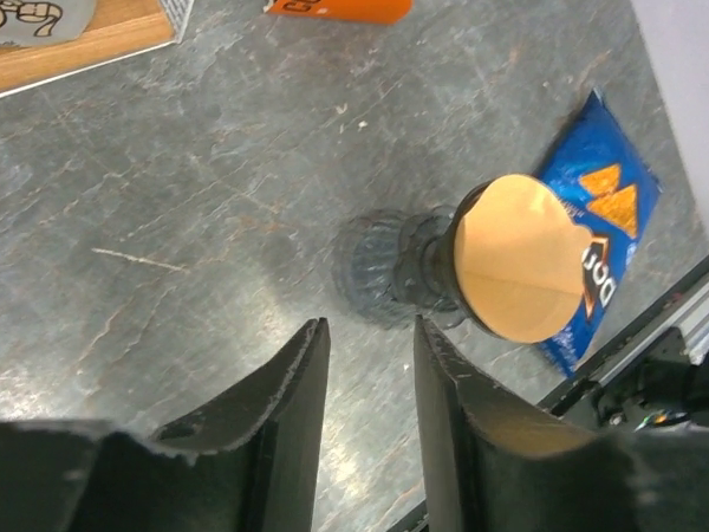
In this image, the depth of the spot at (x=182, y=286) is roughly 40.2 cm.
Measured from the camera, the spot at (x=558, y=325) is 32.9 cm away.
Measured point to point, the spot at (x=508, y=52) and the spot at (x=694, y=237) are 41.5 cm apart.
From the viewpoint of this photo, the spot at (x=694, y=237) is 73.4 cm away.
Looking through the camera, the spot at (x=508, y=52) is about 58.0 cm away.
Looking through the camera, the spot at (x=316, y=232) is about 45.6 cm away.
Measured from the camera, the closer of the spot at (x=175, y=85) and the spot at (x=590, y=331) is the spot at (x=175, y=85).
